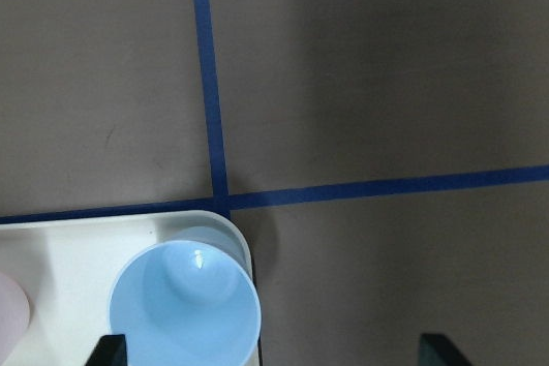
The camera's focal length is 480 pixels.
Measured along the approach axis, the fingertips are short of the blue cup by 121 mm.
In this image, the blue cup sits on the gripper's left.
